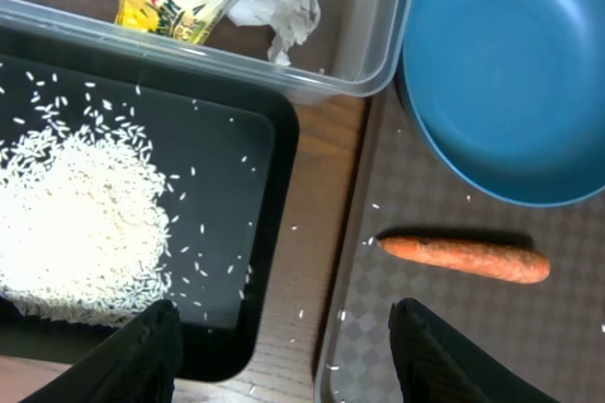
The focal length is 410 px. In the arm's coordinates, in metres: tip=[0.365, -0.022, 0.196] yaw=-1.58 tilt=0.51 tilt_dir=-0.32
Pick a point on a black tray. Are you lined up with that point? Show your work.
Black tray: at (235, 199)
Where the gripper would land: (232, 230)
Offset right in the picture ~ 0.001 m
Offset up in the picture ~ 0.021 m
Picture right, in the arm's axes = (cos(yaw), sin(yaw)) = (cos(-1.58), sin(-1.58)) = (-0.009, -1.000)
Picture up, in the arm's axes = (-sin(yaw), cos(yaw)) = (1.000, -0.009)
Move = offset right * picture right + offset up * picture up = 0.001 * (-0.009, -1.000) + 0.021 * (1.000, -0.009) = (0.021, -0.001) m
New position = tip + move = (0.365, -0.022) + (0.021, -0.001) = (0.386, -0.023) m
Distance to move = sqrt(0.021**2 + (-0.001)**2) = 0.021 m
Lined up (within 0.02 m)? 0.021 >= 0.02, so no
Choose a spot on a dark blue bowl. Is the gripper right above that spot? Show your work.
Dark blue bowl: at (537, 60)
Where the gripper would land: (232, 230)
Offset right in the picture ~ 0.239 m
Offset up in the picture ~ 0.135 m
Picture right, in the arm's axes = (cos(yaw), sin(yaw)) = (cos(-1.58), sin(-1.58)) = (-0.009, -1.000)
Picture up, in the arm's axes = (-sin(yaw), cos(yaw)) = (1.000, -0.009)
Move = offset right * picture right + offset up * picture up = 0.239 * (-0.009, -1.000) + 0.135 * (1.000, -0.009) = (0.133, -0.240) m
New position = tip + move = (0.365, -0.022) + (0.133, -0.240) = (0.498, -0.262) m
Distance to move = sqrt(0.133**2 + (-0.240)**2) = 0.274 m
Lined up (within 0.02 m)? 0.274 >= 0.02, so no
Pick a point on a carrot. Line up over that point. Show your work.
Carrot: at (514, 264)
Where the gripper would land: (232, 230)
Offset right in the picture ~ 0.200 m
Offset up in the picture ~ -0.023 m
Picture right, in the arm's axes = (cos(yaw), sin(yaw)) = (cos(-1.58), sin(-1.58)) = (-0.009, -1.000)
Picture up, in the arm's axes = (-sin(yaw), cos(yaw)) = (1.000, -0.009)
Move = offset right * picture right + offset up * picture up = 0.200 * (-0.009, -1.000) + (-0.023) * (1.000, -0.009) = (-0.025, -0.200) m
New position = tip + move = (0.365, -0.022) + (-0.025, -0.200) = (0.340, -0.222) m
Distance to move = sqrt((-0.025)**2 + (-0.200)**2) = 0.202 m
Already lined up (within 0.02 m)? 0.202 >= 0.02, so no
